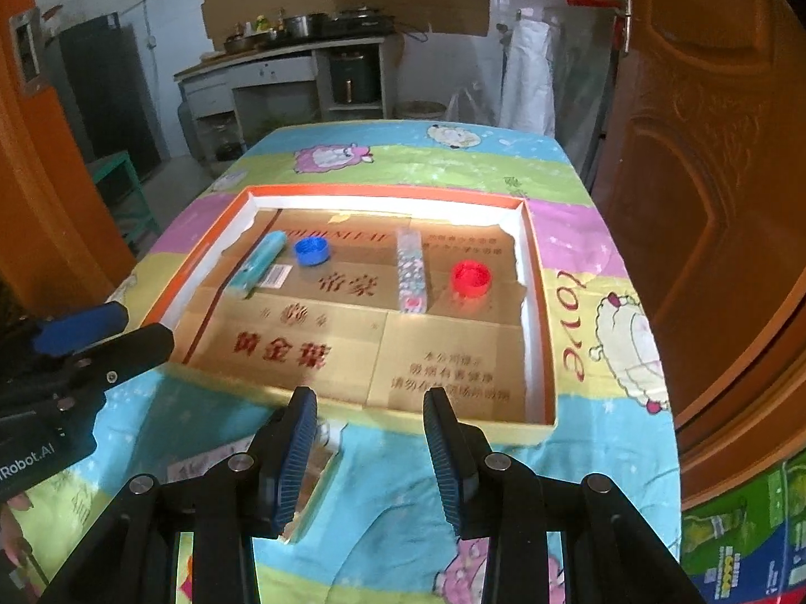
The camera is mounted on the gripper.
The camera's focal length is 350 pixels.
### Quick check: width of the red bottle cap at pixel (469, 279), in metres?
0.031

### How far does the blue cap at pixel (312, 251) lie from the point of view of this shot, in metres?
0.291

